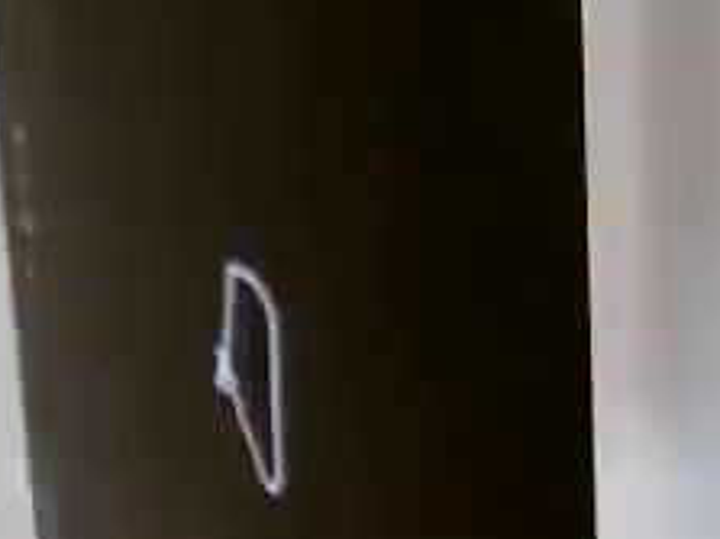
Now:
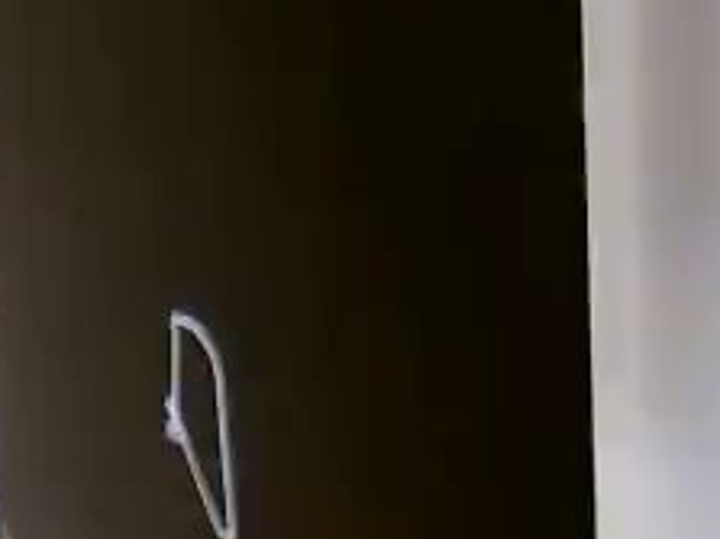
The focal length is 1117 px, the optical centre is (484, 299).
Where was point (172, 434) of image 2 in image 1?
[221, 382]
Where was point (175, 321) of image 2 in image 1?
[229, 270]
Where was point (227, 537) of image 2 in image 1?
[274, 486]
